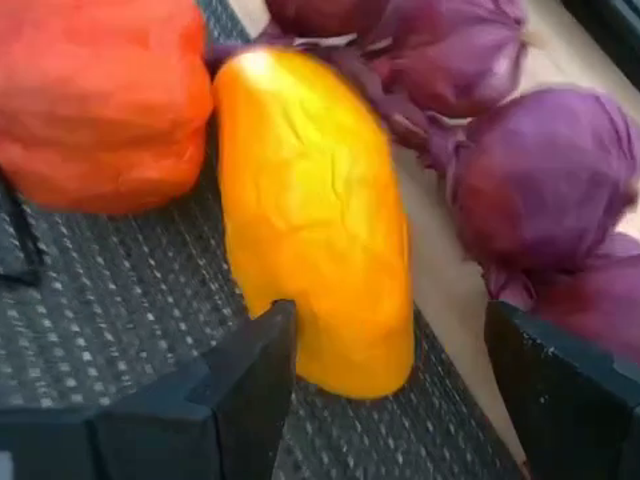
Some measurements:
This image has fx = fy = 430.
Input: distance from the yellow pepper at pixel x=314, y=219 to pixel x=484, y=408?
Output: roughly 9.9 cm
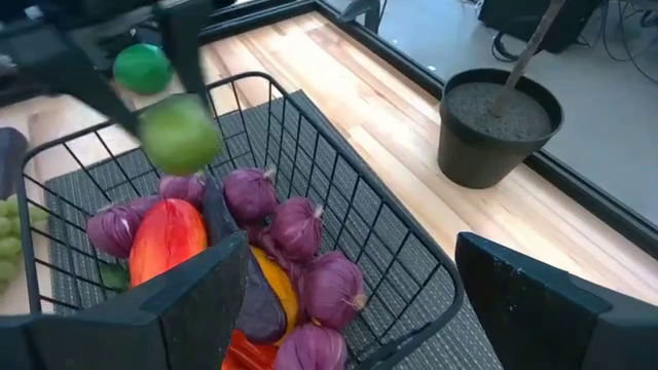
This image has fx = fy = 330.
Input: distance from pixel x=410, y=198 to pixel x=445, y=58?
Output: roughly 206.3 cm
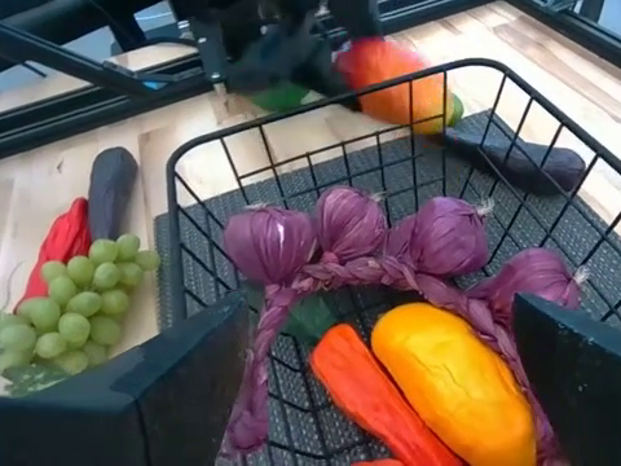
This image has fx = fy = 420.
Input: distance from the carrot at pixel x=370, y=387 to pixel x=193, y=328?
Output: roughly 17.9 cm
